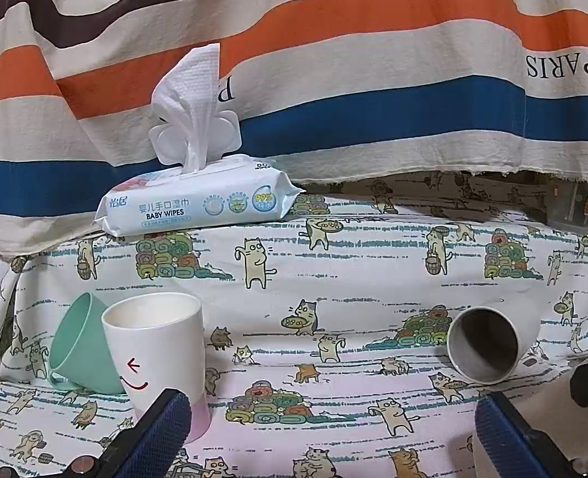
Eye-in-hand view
Depth reading at point <374, 208>? Use a full sentence.

The depth of point <374, 208> is 44.0 cm.

Between point <260, 270> and point <346, 323>, what's the distance? Use a full sentence.

Taking depth into account, point <260, 270> and point <346, 323> are 10.9 cm apart.

Between point <450, 385> and point <131, 292>, which is nearer the lens? Use a full sentence.

Weighing point <131, 292> against point <450, 385> for camera distance, the nearer is point <450, 385>.

